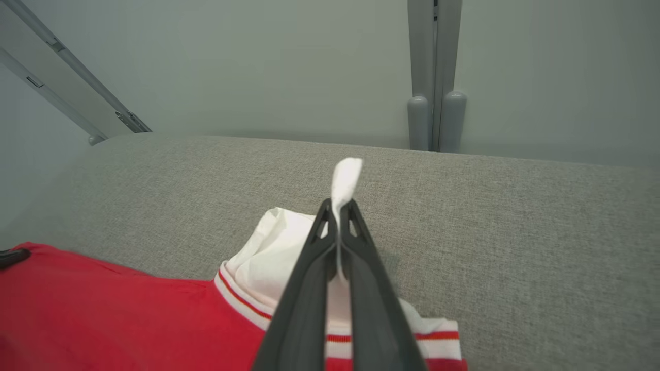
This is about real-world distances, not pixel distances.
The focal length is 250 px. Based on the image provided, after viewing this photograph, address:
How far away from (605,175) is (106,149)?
57.2 centimetres

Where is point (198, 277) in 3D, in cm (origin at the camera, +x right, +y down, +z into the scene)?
(-9.8, 7.0, 18.7)

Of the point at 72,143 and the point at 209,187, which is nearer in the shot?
the point at 209,187

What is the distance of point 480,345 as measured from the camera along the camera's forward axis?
0.125m

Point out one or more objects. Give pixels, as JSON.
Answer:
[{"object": "post", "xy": [440, 77]}]

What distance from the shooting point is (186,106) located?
2.149ft

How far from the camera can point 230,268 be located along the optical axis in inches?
6.44

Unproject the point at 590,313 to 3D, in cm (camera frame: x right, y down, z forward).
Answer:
(13.2, 6.6, 12.3)

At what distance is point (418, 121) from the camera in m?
0.452

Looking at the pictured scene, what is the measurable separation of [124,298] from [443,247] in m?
0.224

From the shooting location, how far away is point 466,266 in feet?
0.495

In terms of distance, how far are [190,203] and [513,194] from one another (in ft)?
0.896

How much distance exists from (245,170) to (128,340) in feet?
0.529

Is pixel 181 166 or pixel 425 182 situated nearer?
pixel 425 182

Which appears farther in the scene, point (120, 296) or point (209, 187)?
point (209, 187)

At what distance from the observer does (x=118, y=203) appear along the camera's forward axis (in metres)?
0.277

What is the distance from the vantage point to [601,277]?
0.131m

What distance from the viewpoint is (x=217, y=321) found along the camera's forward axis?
15.0cm
